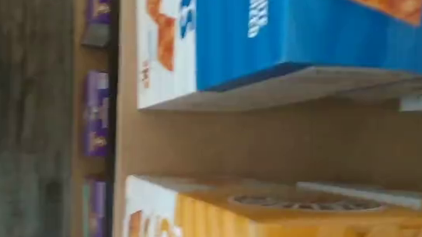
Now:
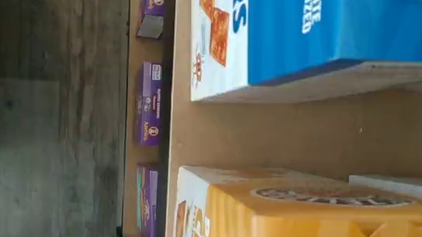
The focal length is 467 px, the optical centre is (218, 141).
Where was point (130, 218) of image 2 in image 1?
[76, 232]
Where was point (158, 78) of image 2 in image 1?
[105, 86]
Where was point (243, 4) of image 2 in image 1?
[190, 9]
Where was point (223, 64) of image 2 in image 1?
[171, 71]
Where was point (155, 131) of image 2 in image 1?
[102, 141]
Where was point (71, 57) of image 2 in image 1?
[12, 65]
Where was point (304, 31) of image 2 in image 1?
[251, 35]
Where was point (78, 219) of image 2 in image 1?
[20, 235]
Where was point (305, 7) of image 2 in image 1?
[252, 12]
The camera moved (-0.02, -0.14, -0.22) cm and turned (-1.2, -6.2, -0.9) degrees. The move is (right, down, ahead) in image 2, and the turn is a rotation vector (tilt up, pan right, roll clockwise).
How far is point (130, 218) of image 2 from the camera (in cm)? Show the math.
In image 1: (76, 232)
Lens distortion: small
With the camera's turn undone = (76, 232) rotated by (1.2, 6.2, 0.9) degrees = (129, 218)
Disparity in x = 129 − 130 = -1 px, too small to triangulate
Estimated depth ≈ 97.2 cm
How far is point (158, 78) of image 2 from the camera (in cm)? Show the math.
In image 1: (105, 86)
Lens distortion: small
With the camera's turn undone = (105, 86) rotated by (1.2, 6.2, 0.9) degrees = (158, 76)
Disparity in y = 76 − 78 = -2 px, too small to triangulate
Estimated depth ≈ 77.5 cm
